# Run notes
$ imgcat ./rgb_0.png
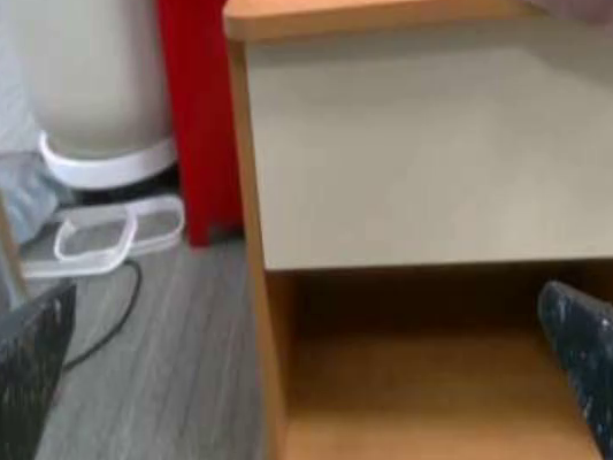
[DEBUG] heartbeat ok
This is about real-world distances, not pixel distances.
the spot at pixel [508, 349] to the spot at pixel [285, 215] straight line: 38 cm
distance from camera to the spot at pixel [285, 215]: 45 cm
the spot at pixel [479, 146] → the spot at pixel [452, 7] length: 8 cm
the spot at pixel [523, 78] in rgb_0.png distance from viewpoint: 40 cm
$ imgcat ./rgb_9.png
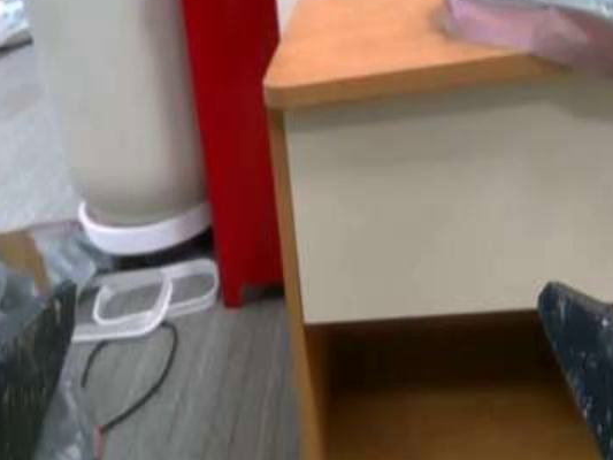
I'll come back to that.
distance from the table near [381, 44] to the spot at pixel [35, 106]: 238 cm
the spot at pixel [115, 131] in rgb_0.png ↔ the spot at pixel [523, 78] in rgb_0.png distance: 85 cm
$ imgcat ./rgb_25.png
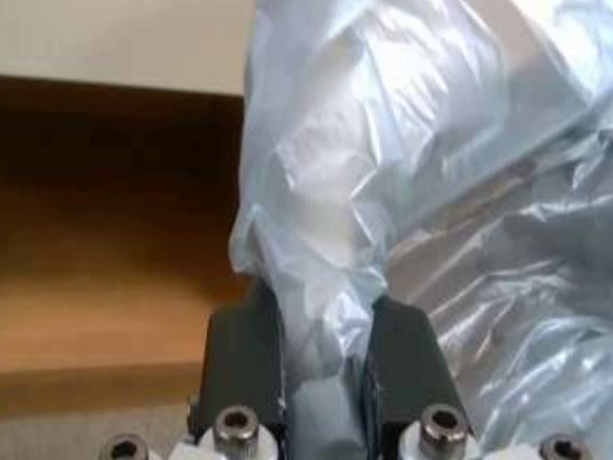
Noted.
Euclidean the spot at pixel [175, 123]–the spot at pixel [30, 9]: 41 cm
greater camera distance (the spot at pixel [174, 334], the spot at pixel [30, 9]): The spot at pixel [174, 334]
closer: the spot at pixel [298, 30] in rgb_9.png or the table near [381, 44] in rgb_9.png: The table near [381, 44] in rgb_9.png
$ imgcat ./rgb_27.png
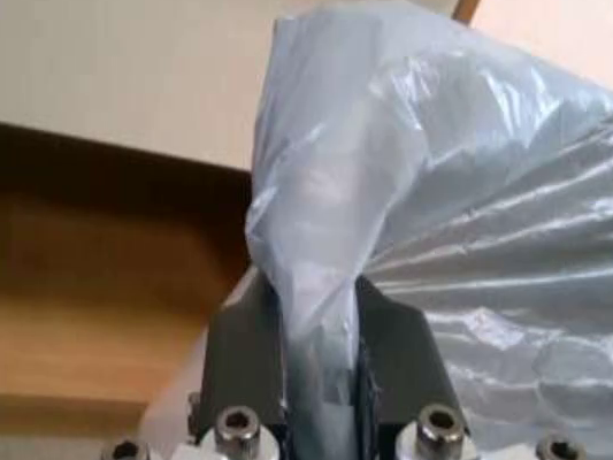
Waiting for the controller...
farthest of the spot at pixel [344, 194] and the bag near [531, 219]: The bag near [531, 219]
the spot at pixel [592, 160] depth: 16 cm
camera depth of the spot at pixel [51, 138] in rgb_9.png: 206 cm
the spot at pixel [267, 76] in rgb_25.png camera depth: 13 cm
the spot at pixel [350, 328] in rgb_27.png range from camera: 11 cm
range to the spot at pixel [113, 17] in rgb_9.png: 98 cm
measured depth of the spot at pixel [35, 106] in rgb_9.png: 244 cm
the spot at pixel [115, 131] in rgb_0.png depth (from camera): 107 cm
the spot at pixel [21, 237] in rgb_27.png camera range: 55 cm
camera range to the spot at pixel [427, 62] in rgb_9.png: 40 cm
